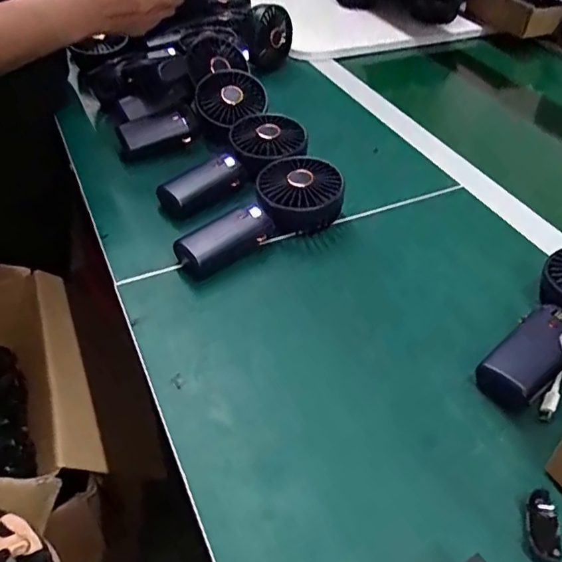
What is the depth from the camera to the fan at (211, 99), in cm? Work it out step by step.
Edges: (126, 160), (262, 83)
Physical size across the line of sight: about 19.6 cm
Apparent size = sqrt((262 - 126)^2 + (160 - 83)^2) = 156 px
Focal length: about 530 px
Distance from the camera = focal length * physical size / apparent size = 530 * 19.6 / 156 = 66.6 cm
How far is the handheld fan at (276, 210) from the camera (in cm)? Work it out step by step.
Edges: (172, 248), (342, 177)
Physical size across the line of sight: about 18.4 cm
Apparent size = sqrt((342 - 172)^2 + (248 - 177)^2) = 184 px
Distance from the camera = focal length * physical size / apparent size = 530 * 18.4 / 184 = 53.0 cm
